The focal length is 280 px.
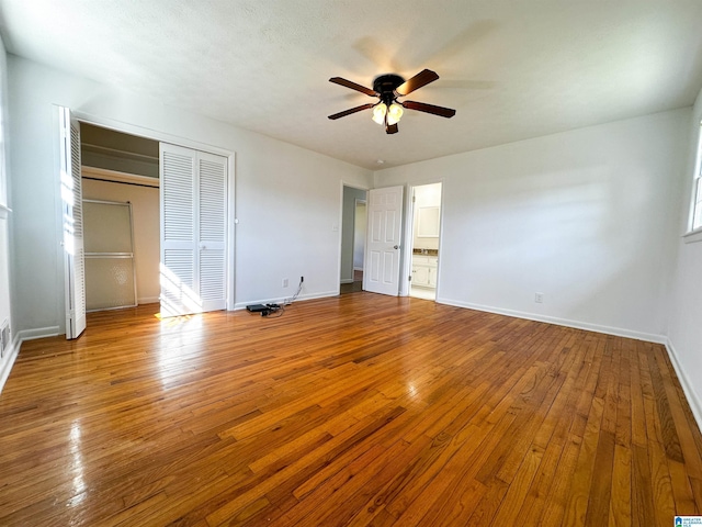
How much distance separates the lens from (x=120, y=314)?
11.8ft

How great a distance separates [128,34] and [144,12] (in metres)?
0.36

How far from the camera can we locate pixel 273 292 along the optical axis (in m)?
4.47

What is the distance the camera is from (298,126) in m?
3.78

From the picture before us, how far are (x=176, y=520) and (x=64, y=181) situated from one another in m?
3.07

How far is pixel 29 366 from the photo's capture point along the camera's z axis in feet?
6.88

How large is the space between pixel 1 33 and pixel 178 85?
3.87 feet

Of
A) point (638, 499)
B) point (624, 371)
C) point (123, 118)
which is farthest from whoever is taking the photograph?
point (123, 118)

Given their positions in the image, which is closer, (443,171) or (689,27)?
(689,27)

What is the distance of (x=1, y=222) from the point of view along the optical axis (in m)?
2.12

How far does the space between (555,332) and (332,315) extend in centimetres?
280

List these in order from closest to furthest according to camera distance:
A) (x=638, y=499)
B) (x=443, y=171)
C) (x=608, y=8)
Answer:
(x=638, y=499)
(x=608, y=8)
(x=443, y=171)

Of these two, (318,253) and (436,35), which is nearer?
(436,35)

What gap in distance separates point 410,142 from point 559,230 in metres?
2.38

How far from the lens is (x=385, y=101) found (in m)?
2.65

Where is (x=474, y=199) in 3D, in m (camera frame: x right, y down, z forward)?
(1.99, -1.03, 4.51)

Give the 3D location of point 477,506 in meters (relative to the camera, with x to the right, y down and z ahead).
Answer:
(0.49, 0.94, 1.09)

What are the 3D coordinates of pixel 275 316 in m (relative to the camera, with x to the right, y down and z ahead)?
(-1.01, 0.72, 3.78)

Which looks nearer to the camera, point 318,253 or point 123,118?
point 123,118

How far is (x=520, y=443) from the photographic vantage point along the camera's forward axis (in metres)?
1.46

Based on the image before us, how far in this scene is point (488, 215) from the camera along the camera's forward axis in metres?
4.38

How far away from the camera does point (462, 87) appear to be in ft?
8.80

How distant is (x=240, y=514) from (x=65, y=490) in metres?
0.72
